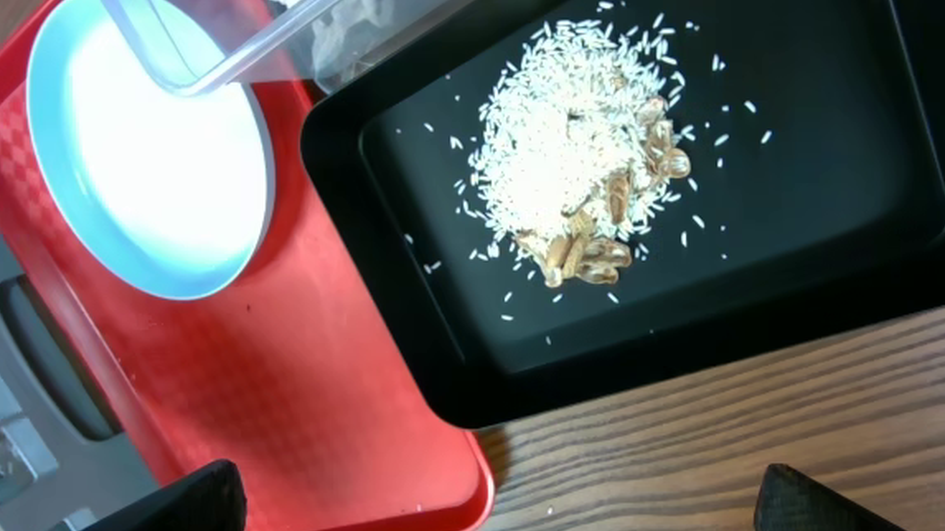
the red serving tray at pixel <253, 376> ahead of fingertips along the gripper's pointing direction ... 0.25 m
the red serving tray at pixel <253, 376> side relative to gripper (left/right) ... left
